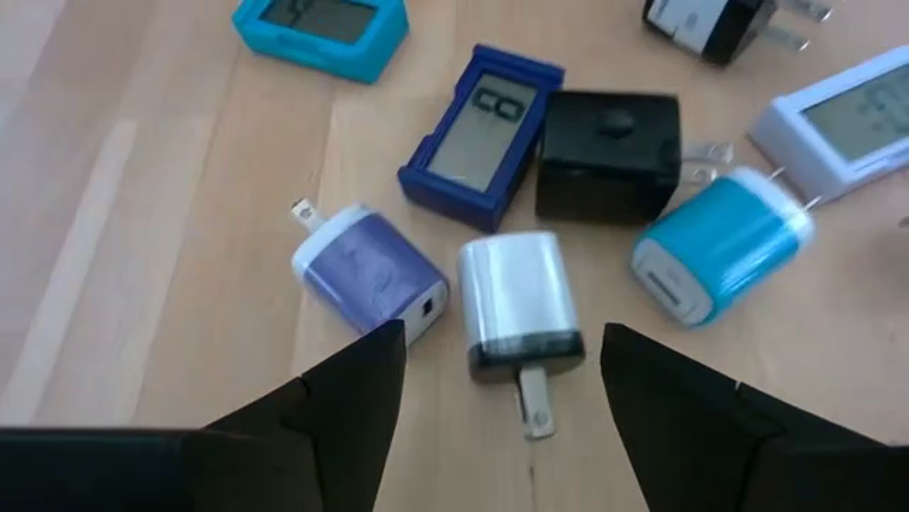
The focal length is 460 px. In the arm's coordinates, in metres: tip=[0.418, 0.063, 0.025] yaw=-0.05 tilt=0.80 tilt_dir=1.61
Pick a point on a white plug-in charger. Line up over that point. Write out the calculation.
White plug-in charger: pixel (521, 305)
Going straight down, the gripper lands at: (501, 343)
Error right in the image ≈ 0.006 m
Error up in the image ≈ 0.009 m
Image right, in the arm's axes = (cos(yaw), sin(yaw)) = (cos(-0.05), sin(-0.05)) = (0.999, -0.050)
Image up, in the arm's axes = (-sin(yaw), cos(yaw)) = (0.050, 0.999)
Move = error right × image right + error up × image up = 0.006 × (0.999, -0.050) + 0.009 × (0.050, 0.999) = (0.006, 0.009) m
New position = tip + move = (0.418, 0.063) + (0.006, 0.009) = (0.424, 0.072) m
Length of the move = √(0.006² + 0.009²) = 0.011 m
Lined up before the move (within 0.02 m)? 0.011 < 0.02, so yes
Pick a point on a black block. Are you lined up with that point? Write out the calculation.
Black block: pixel (611, 135)
Going straight down, the gripper lands at: (501, 343)
Error right in the image ≈ 0.033 m
Error up in the image ≈ 0.058 m
Image right, in the arm's axes = (cos(yaw), sin(yaw)) = (cos(-0.05), sin(-0.05)) = (0.999, -0.050)
Image up, in the arm's axes = (-sin(yaw), cos(yaw)) = (0.050, 0.999)
Move = error right × image right + error up × image up = 0.033 × (0.999, -0.050) + 0.058 × (0.050, 0.999) = (0.036, 0.056) m
New position = tip + move = (0.418, 0.063) + (0.036, 0.056) = (0.454, 0.119) m
Length of the move = √(0.036² + 0.056²) = 0.067 m
Lined up (within 0.02 m)? 0.067 ≥ 0.02, so no
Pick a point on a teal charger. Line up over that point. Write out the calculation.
Teal charger: pixel (717, 248)
Going straight down, the gripper lands at: (501, 343)
Error right in the image ≈ 0.056 m
Error up in the image ≈ 0.024 m
Image right, in the arm's axes = (cos(yaw), sin(yaw)) = (cos(-0.05), sin(-0.05)) = (0.999, -0.050)
Image up, in the arm's axes = (-sin(yaw), cos(yaw)) = (0.050, 0.999)
Move = error right × image right + error up × image up = 0.056 × (0.999, -0.050) + 0.024 × (0.050, 0.999) = (0.057, 0.021) m
New position = tip + move = (0.418, 0.063) + (0.057, 0.021) = (0.475, 0.084) m
Length of the move = √(0.057² + 0.021²) = 0.061 m
Lined up before the move (within 0.02 m)? 0.061 ≥ 0.02, so no
